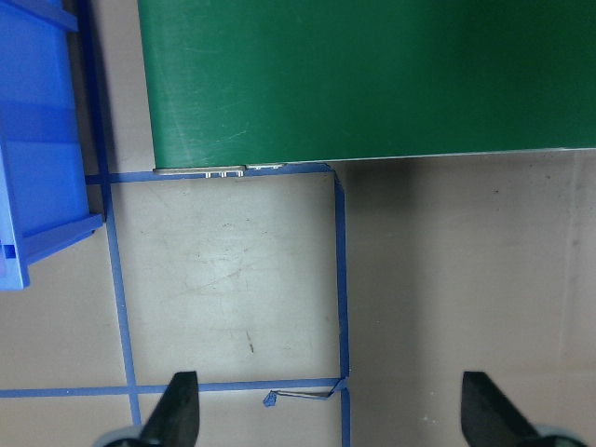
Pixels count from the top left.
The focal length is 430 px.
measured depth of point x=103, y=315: 18.6 inches.
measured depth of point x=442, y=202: 17.5 inches.
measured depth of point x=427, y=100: 14.1 inches.
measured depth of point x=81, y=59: 16.5 inches.
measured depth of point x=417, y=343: 18.7 inches.
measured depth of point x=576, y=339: 18.6 inches.
